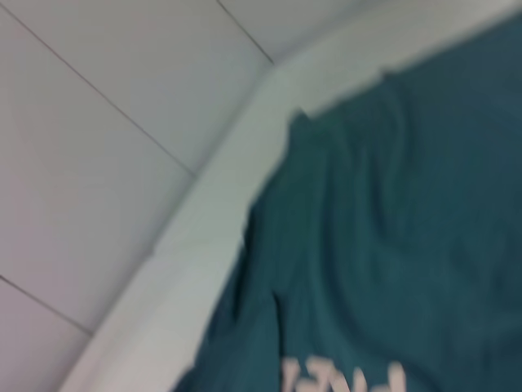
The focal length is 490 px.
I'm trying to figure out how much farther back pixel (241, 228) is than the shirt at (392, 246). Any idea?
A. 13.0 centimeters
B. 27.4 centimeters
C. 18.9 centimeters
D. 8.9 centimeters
B. 27.4 centimeters

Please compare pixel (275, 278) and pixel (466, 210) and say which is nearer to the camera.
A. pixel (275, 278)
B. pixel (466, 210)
B. pixel (466, 210)

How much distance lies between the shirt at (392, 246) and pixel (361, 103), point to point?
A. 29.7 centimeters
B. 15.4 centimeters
A. 29.7 centimeters

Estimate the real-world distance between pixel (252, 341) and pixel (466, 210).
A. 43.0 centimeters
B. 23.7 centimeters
B. 23.7 centimeters

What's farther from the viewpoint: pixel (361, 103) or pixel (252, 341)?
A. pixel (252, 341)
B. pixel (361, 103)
B. pixel (361, 103)

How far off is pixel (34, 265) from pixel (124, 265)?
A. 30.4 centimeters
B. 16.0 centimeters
B. 16.0 centimeters

